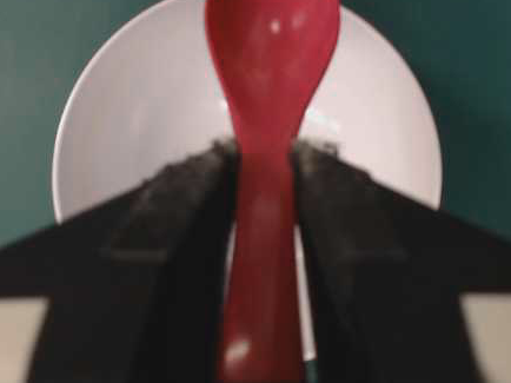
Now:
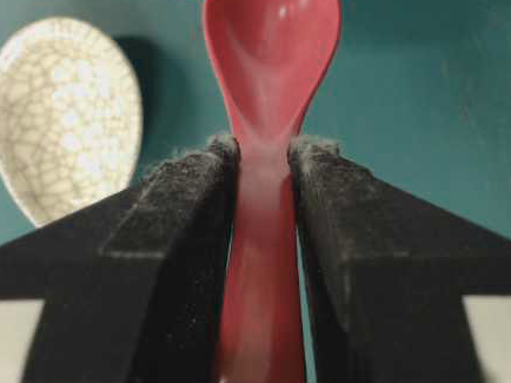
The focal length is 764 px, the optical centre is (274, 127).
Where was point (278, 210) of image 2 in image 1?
moved
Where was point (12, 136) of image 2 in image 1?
out of view
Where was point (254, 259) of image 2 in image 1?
moved
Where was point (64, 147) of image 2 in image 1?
out of view
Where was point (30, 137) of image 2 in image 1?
out of view
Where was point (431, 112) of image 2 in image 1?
out of view
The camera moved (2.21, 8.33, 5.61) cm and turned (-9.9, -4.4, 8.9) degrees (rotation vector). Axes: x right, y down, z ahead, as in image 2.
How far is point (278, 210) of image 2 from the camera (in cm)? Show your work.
Match in image 1: it moved, so can't triangulate
Depth ≈ 15.8 cm
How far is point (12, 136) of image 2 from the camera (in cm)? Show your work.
Match in image 1: out of view, so can't triangulate
Depth ≈ 30.8 cm
